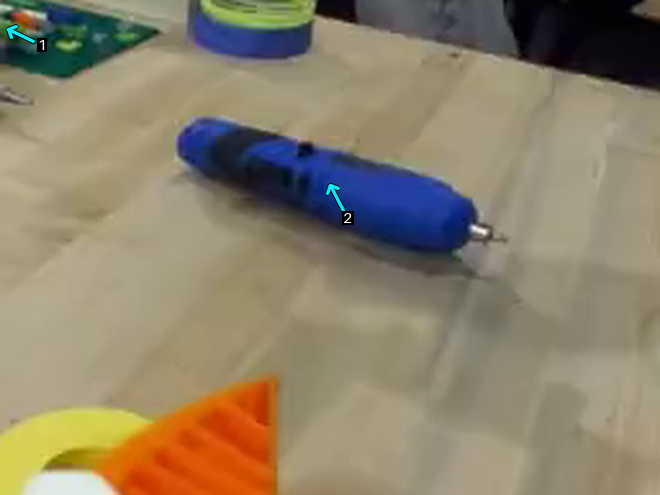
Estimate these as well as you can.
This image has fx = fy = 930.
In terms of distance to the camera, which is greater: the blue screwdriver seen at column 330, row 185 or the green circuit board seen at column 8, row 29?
green circuit board

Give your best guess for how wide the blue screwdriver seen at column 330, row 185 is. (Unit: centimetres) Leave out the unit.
4.6

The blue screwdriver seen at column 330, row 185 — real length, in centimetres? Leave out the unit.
22.5

